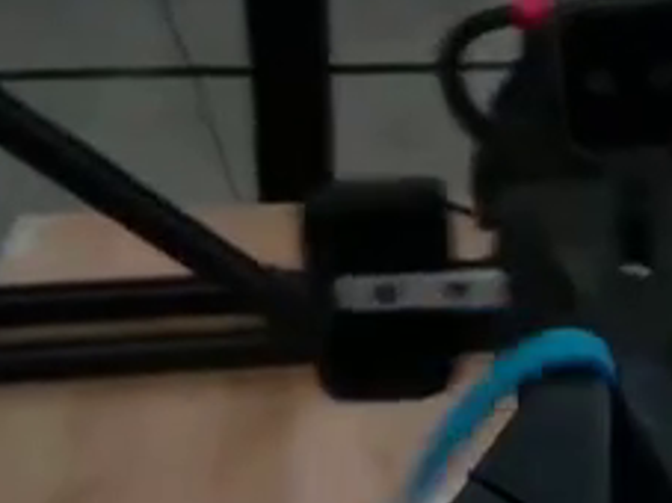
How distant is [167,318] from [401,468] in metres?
0.192

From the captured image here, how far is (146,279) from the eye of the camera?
2.164 ft

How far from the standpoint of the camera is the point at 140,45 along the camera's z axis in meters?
2.870

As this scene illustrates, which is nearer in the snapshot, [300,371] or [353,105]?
[300,371]

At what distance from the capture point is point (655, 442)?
78mm

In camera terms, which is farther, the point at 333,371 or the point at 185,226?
the point at 185,226

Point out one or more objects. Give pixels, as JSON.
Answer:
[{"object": "blue rubber band", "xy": [492, 403]}]

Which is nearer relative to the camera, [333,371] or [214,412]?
[333,371]

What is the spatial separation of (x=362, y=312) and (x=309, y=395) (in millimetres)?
312

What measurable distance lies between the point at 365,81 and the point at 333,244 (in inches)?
95.17

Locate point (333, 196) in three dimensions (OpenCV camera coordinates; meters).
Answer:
(0.000, -0.015, 0.276)

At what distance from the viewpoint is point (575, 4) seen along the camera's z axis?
25.5 centimetres

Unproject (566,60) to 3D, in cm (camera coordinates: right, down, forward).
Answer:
(6.4, -5.3, 26.0)

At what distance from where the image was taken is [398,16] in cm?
299.3

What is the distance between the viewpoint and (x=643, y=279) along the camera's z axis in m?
0.209

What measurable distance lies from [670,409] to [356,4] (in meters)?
3.108

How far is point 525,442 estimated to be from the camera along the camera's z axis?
0.080 meters

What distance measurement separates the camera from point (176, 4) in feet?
10.255
